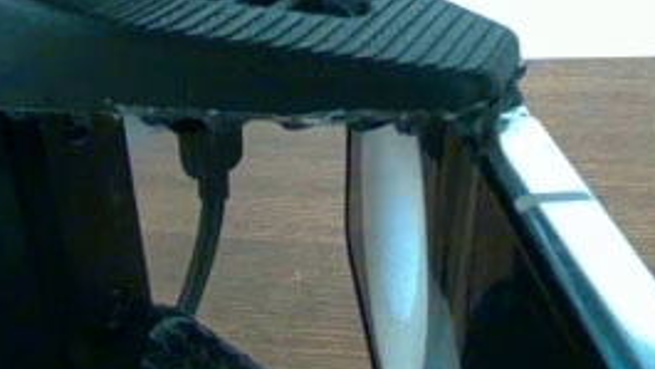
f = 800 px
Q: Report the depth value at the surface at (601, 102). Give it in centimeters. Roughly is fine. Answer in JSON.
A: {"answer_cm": 44}
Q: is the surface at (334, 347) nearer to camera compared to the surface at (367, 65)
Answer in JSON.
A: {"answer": false}
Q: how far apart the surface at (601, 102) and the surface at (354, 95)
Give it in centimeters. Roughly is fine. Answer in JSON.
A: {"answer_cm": 39}
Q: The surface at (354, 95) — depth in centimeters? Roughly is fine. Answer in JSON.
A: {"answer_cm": 8}
